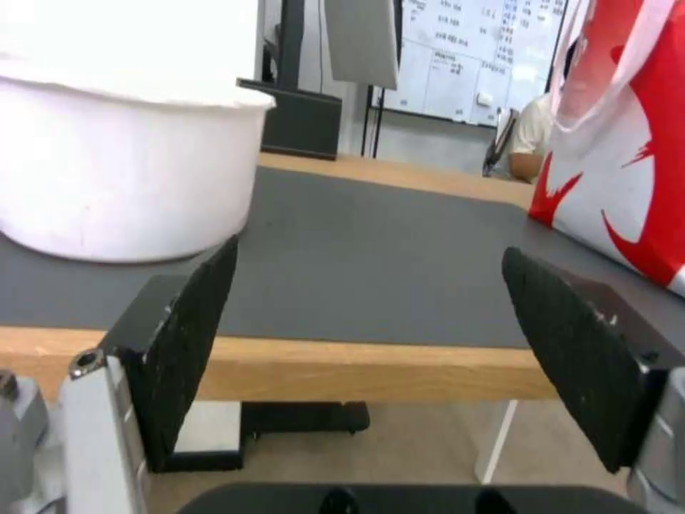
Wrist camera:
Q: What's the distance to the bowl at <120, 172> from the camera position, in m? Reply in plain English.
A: Along the camera's viewing axis, the bowl at <120, 172> is 0.213 meters out.
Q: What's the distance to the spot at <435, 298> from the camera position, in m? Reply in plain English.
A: Along the camera's viewing axis, the spot at <435, 298> is 0.288 meters out.
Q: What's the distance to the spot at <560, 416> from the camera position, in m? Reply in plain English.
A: Along the camera's viewing axis, the spot at <560, 416> is 1.539 meters out.
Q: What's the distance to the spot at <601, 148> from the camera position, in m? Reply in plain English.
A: Along the camera's viewing axis, the spot at <601, 148> is 0.434 meters out.
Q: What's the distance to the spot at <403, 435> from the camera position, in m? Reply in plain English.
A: Along the camera's viewing axis, the spot at <403, 435> is 1.287 meters out.
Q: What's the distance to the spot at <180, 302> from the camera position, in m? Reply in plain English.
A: Along the camera's viewing axis, the spot at <180, 302> is 0.091 meters out.
